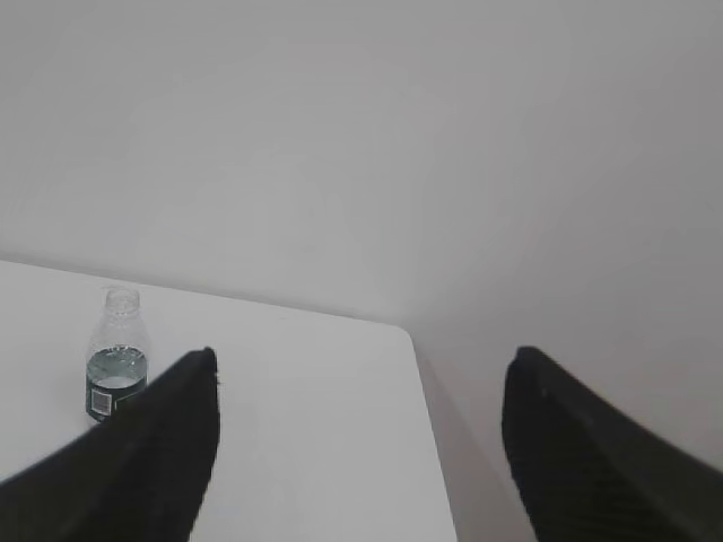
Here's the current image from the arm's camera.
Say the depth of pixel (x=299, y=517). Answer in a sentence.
It's roughly 574mm from the lens.

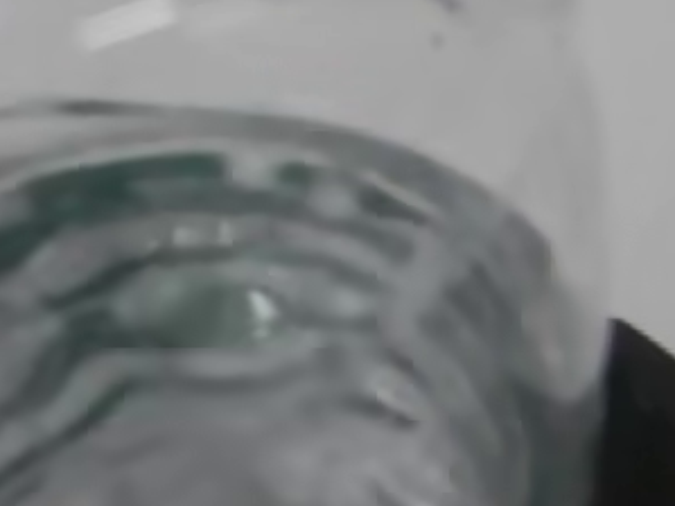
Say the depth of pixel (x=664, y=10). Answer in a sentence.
It's roughly 287mm from the lens.

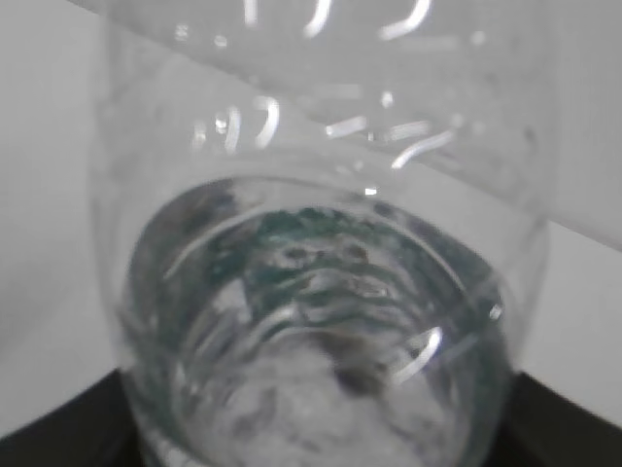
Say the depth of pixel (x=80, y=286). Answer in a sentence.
It's roughly 332mm from the lens.

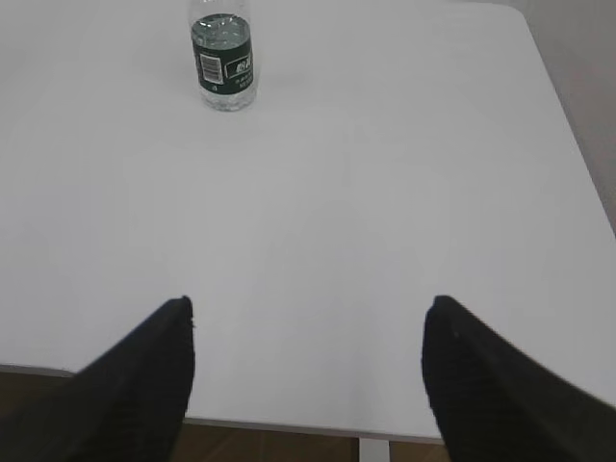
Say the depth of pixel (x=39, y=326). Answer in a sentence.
It's roughly 351mm from the lens.

